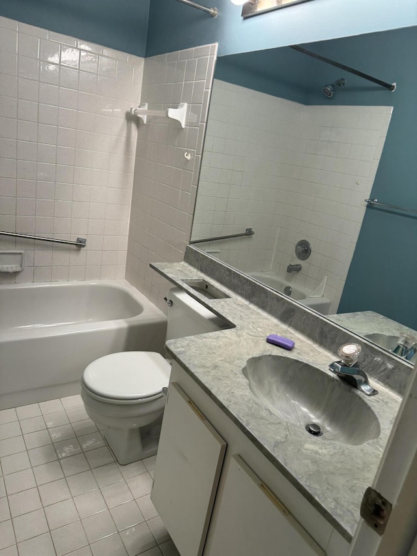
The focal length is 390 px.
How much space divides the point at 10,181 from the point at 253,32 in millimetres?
1681

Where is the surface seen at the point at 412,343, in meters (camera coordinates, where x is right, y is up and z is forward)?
(0.61, -0.20, 1.16)

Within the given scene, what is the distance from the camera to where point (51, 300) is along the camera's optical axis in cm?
269

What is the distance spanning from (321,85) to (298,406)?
116 centimetres

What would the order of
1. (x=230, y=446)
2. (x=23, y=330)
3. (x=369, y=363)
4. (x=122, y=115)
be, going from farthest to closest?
(x=122, y=115), (x=23, y=330), (x=369, y=363), (x=230, y=446)

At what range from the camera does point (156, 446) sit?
1958 mm

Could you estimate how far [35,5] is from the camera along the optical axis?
220 cm

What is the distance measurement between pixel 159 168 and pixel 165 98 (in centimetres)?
41

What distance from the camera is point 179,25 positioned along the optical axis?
220 cm

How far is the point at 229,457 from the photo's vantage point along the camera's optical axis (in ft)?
3.30

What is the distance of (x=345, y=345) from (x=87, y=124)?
2.19m

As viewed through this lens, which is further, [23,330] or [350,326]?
[23,330]

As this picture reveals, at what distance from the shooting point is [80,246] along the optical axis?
9.07ft

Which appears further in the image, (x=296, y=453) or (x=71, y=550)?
(x=71, y=550)

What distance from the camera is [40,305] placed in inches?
105

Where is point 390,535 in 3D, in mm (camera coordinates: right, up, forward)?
(213, -301, 452)

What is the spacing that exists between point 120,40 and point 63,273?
160 cm

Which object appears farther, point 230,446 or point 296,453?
point 230,446

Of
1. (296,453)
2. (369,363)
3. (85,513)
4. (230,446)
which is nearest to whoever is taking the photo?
(296,453)

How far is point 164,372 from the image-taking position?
1775mm

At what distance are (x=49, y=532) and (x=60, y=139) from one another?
7.05 ft

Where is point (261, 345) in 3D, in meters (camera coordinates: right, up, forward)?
(0.18, -0.23, 1.32)

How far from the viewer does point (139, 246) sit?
276 centimetres
